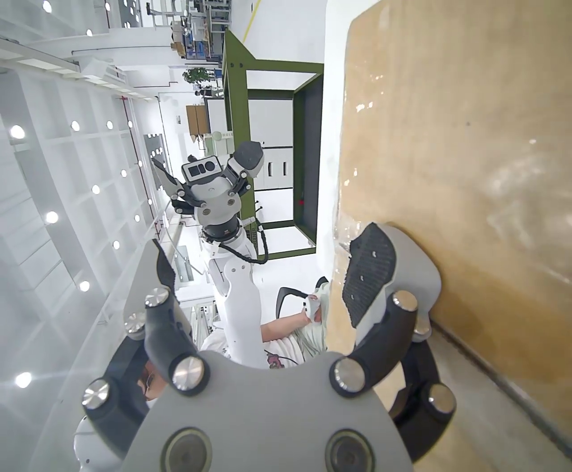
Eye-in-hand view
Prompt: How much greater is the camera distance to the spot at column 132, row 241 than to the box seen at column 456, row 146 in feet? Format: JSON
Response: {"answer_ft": 18.3}

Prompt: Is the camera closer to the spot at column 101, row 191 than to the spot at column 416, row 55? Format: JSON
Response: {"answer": false}

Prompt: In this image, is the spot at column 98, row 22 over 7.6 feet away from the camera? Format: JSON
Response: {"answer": true}

